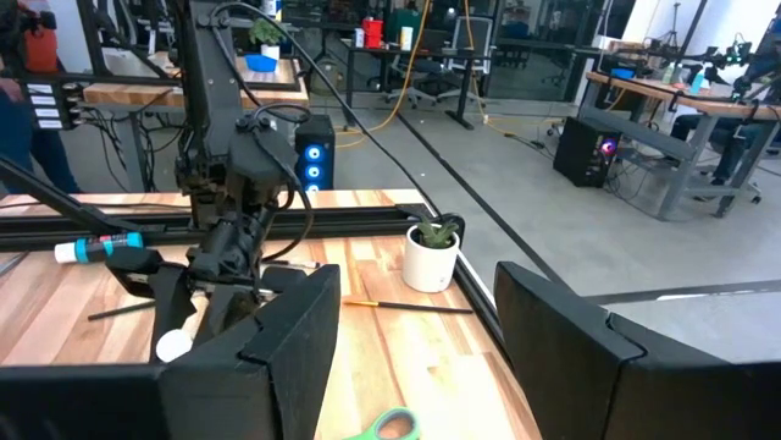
**Question:** How far ahead of your fingertips is the white cap near (175,344), counting only the way the gripper faces?
**Answer:** 17.9 centimetres

**Question:** To center the gripper on the white cap near (175,344), go left or right?
**Answer:** left

